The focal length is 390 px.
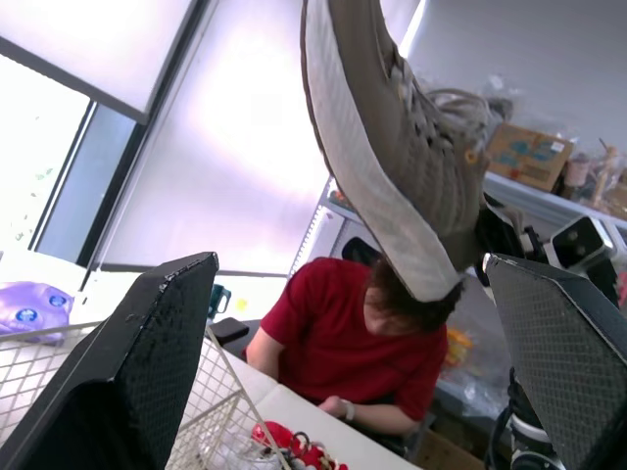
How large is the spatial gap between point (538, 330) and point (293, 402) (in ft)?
2.624

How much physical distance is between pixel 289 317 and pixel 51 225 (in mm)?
700

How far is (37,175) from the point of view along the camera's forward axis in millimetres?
1011

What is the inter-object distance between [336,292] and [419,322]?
0.256 m

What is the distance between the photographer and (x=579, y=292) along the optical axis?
0.233ft

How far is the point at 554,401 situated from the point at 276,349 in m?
0.992

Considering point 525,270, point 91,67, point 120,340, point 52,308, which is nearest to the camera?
point 120,340

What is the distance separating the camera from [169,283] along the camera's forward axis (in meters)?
0.074

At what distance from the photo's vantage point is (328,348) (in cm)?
104.6

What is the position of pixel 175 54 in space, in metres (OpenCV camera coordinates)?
(-0.382, -0.494, 1.048)

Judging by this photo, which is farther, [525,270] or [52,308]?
[52,308]

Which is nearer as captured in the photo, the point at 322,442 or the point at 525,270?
the point at 525,270

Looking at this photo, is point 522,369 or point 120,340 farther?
point 522,369

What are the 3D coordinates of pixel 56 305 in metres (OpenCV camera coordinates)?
(-0.397, 0.108, 0.586)

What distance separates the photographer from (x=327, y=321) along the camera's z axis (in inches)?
40.59

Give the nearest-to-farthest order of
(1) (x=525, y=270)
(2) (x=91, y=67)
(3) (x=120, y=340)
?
(3) (x=120, y=340), (1) (x=525, y=270), (2) (x=91, y=67)

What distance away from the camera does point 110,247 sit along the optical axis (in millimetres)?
1124

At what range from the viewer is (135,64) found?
3.199 feet

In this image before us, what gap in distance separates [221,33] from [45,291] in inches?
35.08

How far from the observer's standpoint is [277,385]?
0.844 metres

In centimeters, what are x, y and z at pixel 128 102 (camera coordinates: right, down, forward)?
(-49.0, -34.9, 100.7)

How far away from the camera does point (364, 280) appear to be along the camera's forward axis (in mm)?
1027
